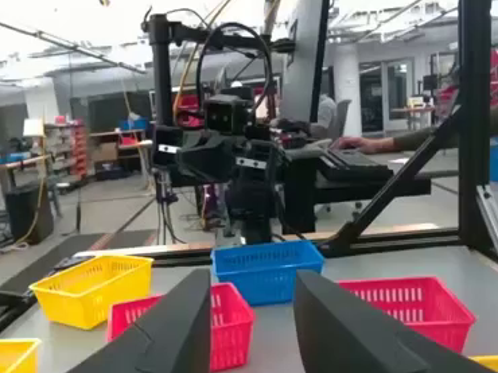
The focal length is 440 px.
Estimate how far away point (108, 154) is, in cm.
491.4
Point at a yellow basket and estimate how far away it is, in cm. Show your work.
Location: (65, 302)
Opposite edges: (44, 313), (150, 268)
Size in pixels = √((150 - 44)² + (313 - 268)²) = 115 px
True size ≈ 17.4 cm
Distance = focal length · true size / size in pixels = 440 · 17.4 / 115 = 66.6 cm
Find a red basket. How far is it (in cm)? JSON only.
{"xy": [238, 327], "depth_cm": 48.1}
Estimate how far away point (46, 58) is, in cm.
462.4
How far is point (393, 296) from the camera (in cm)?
53.0
